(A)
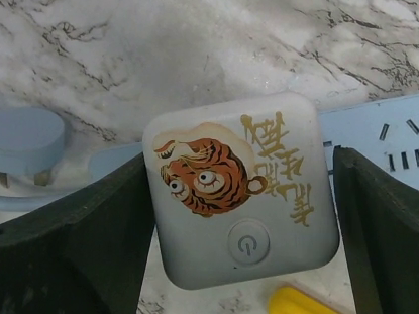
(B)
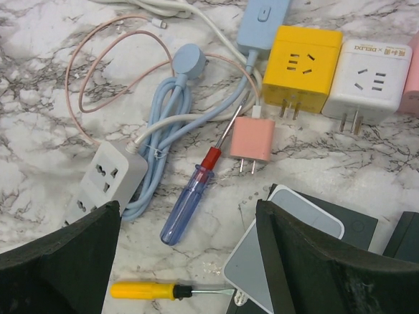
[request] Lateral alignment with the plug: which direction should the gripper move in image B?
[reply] right
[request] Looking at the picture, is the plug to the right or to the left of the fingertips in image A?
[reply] left
